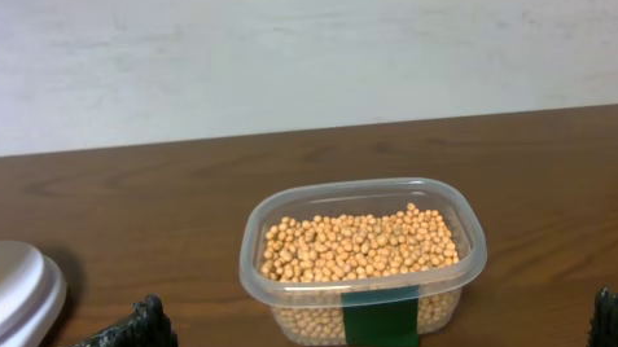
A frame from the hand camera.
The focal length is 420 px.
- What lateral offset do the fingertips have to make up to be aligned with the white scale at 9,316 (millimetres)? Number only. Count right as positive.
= -247
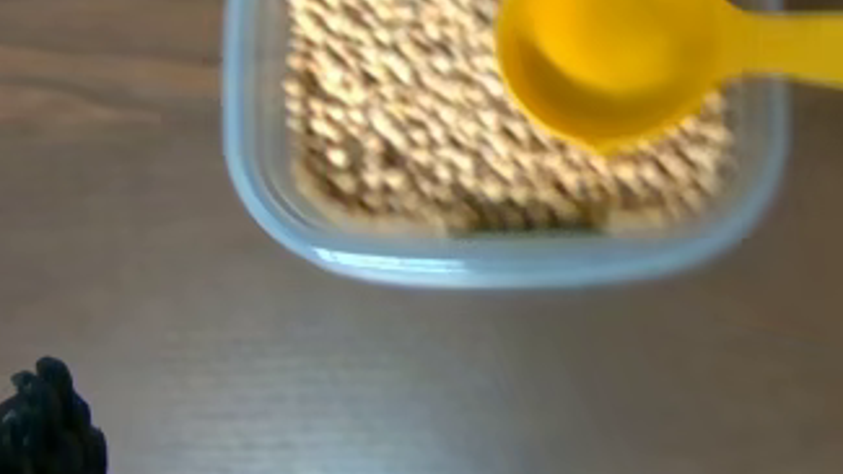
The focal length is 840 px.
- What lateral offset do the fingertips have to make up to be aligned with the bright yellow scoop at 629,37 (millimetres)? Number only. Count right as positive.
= +42
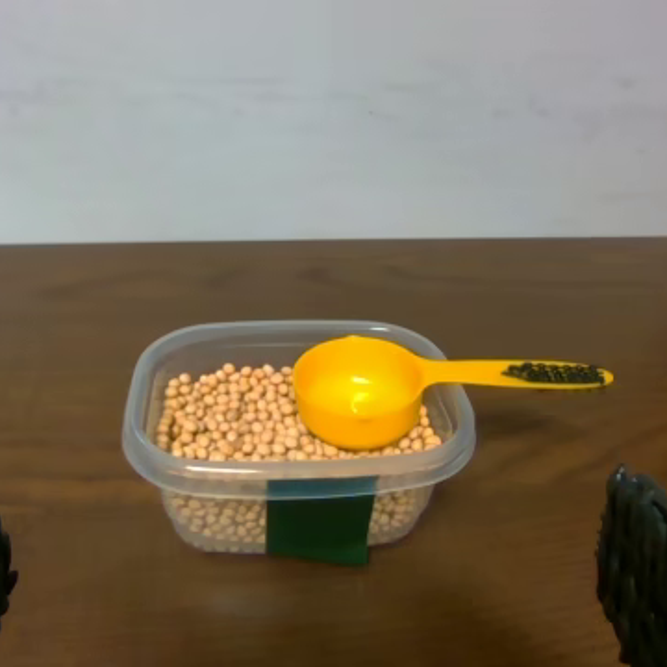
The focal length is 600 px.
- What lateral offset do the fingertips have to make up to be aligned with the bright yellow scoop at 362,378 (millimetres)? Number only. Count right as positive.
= +36
